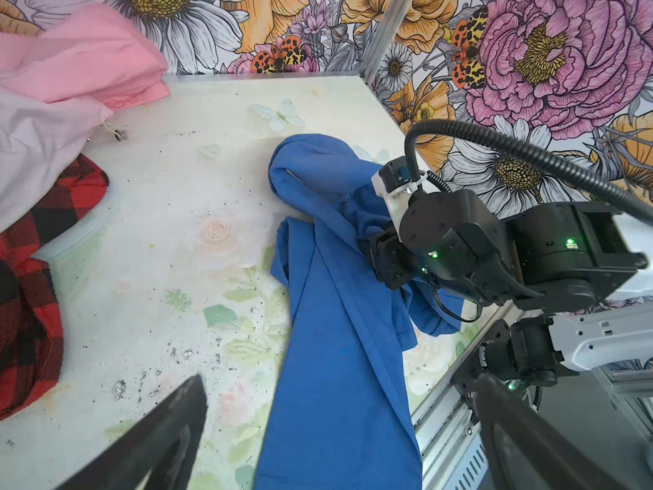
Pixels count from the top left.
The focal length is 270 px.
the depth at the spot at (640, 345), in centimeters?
30.5 centimeters
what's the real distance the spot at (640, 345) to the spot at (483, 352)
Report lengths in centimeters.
21.9 centimeters
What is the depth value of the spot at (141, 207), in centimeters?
42.7 centimeters
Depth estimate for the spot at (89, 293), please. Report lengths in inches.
14.2 inches
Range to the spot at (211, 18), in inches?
21.1 inches
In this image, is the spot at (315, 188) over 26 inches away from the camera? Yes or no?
No
